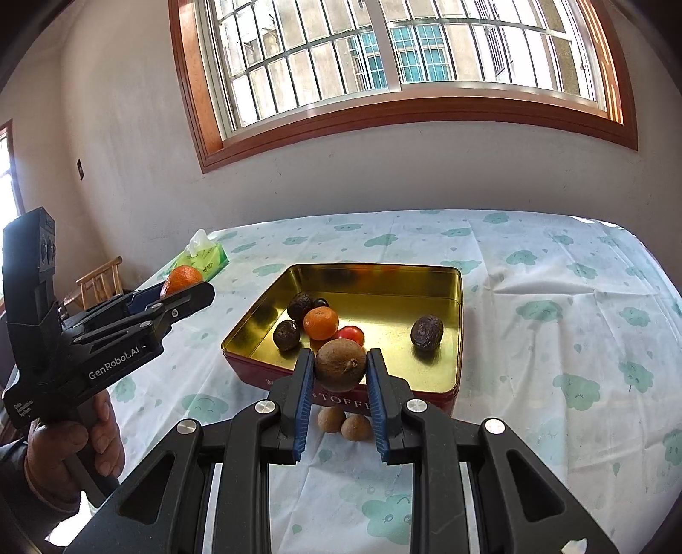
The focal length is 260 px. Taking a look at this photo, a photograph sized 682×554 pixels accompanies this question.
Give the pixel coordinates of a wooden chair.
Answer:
(99, 281)

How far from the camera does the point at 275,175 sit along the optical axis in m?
0.80

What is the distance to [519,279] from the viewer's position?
12.42 inches

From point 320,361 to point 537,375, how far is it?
0.732ft

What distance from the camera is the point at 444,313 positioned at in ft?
0.99

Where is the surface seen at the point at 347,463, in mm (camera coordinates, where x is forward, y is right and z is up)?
(181, 6, -141)

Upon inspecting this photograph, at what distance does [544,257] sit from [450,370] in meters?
0.30

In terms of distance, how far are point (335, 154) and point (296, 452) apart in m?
0.77

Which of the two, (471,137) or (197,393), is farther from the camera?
(471,137)

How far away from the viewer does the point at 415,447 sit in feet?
0.20

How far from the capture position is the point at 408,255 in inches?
17.27

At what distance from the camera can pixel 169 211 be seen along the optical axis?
3.583 ft

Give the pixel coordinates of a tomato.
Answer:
(353, 334)

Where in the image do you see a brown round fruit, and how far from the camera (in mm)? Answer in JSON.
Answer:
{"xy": [339, 365], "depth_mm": 107}

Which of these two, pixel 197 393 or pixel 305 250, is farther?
pixel 305 250

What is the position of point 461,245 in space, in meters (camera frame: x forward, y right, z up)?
(0.429, 0.218, 0.080)

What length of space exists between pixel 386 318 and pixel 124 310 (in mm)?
282

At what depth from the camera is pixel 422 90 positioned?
570 mm

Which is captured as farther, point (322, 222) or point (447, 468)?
point (322, 222)

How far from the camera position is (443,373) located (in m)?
0.23
